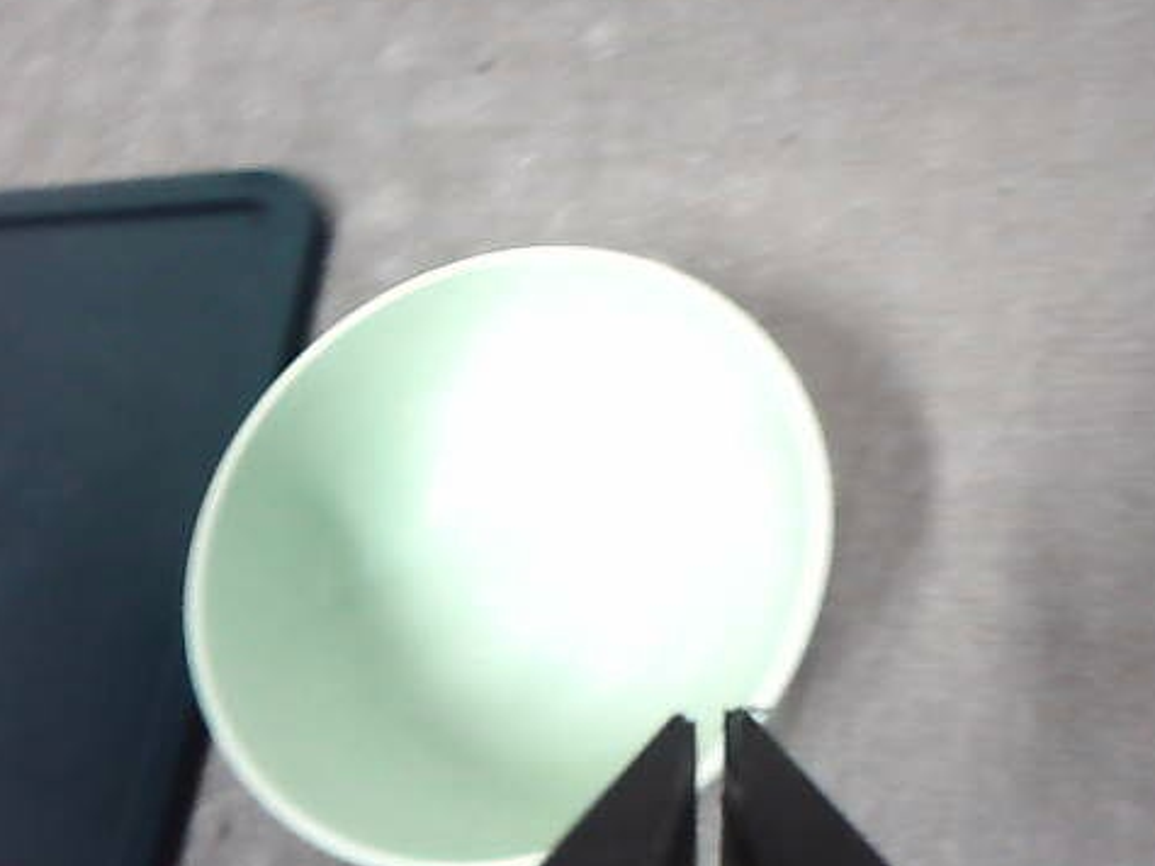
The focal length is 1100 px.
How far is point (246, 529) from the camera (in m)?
0.250
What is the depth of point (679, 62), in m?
0.339
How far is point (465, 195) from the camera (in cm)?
33.6
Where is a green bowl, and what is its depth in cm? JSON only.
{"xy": [516, 526], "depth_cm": 28.9}
